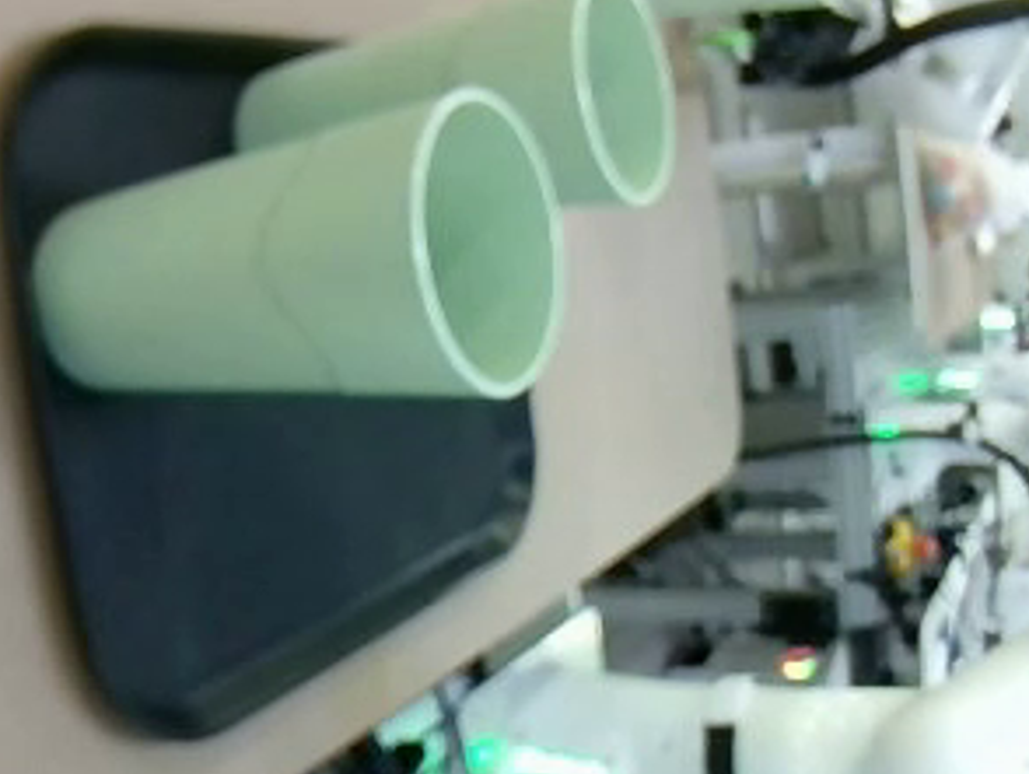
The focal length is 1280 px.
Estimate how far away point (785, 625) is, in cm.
234.2
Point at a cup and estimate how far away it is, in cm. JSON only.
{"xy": [372, 257], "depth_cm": 32.6}
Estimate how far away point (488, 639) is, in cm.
66.9
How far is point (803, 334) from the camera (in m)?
2.277
